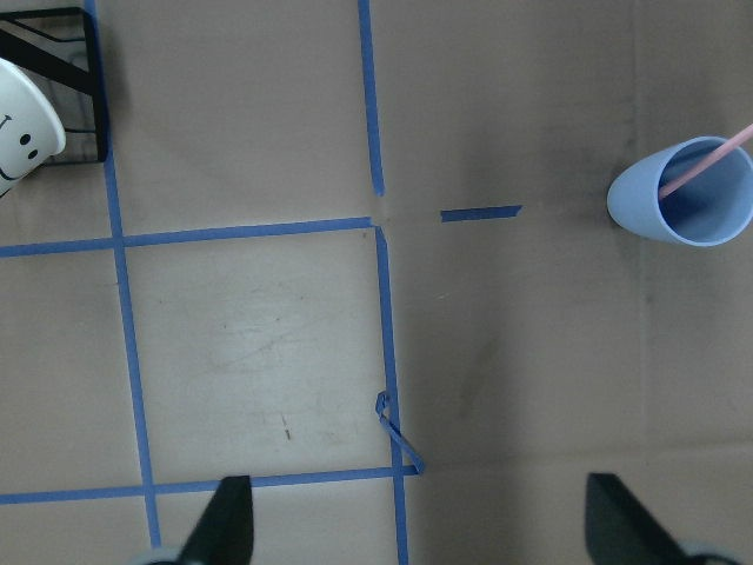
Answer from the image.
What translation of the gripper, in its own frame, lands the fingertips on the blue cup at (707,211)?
Right 25.0 centimeters, up 8.7 centimeters, forward 28.3 centimeters
